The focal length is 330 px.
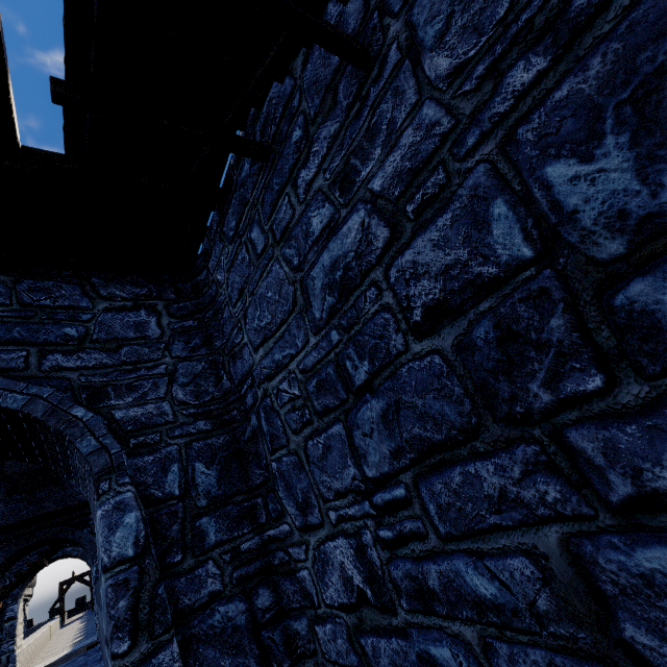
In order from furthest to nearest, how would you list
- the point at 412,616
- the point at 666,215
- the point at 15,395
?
the point at 15,395 → the point at 412,616 → the point at 666,215

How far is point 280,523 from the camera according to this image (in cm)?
375

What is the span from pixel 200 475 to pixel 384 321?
3161 millimetres

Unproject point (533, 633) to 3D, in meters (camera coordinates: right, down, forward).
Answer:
(1.00, 1.50, 1.67)

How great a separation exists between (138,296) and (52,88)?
2.89 meters

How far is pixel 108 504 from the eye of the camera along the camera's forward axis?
3.31 metres

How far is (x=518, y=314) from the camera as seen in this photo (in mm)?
1636

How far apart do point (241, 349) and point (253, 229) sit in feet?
4.96

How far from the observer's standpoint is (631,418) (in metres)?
1.33

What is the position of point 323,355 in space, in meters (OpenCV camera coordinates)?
(-0.09, 0.20, 2.92)

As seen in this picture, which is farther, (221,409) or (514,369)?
(221,409)

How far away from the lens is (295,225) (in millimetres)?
3146

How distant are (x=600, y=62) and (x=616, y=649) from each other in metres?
2.43

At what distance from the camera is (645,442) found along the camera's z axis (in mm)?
1298

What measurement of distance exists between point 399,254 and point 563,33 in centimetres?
121

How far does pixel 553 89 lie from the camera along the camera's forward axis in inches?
57.6

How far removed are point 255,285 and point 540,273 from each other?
3.00 m

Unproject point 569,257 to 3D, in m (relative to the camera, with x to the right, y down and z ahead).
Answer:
(1.03, -0.33, 1.46)

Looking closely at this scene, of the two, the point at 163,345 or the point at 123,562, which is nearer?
the point at 123,562

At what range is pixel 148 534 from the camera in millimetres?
3348

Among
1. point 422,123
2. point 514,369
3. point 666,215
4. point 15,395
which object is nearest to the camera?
point 666,215

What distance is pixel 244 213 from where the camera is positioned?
158 inches

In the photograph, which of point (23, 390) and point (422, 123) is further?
point (23, 390)
